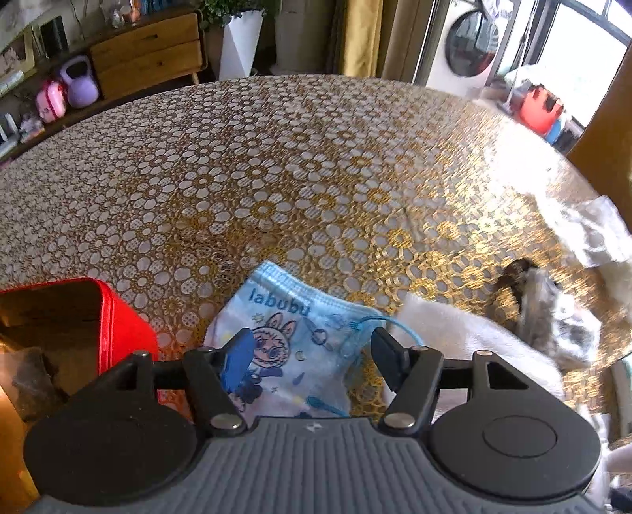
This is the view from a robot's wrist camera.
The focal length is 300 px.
[request] which of the red box at [119, 328] and the blue printed face mask at [292, 348] does the camera see from farther away
[reply] blue printed face mask
[request] So how much further back is point [85, 205] than point [298, 401], then? Measure in meters.
[reply] 0.083
[request] Point [467, 67] — depth? Measure in meters.
[reply] 1.298
